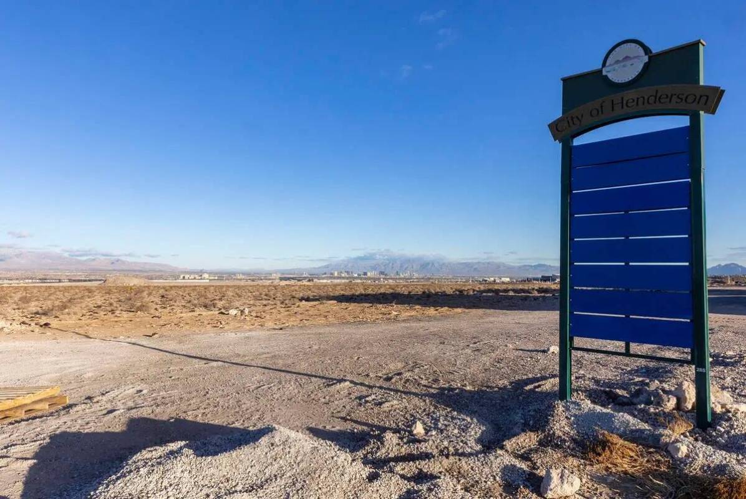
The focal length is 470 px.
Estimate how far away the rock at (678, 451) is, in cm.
434.0
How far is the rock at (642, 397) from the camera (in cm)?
600.4
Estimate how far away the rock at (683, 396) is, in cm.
570.3
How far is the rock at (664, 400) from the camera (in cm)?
568.0
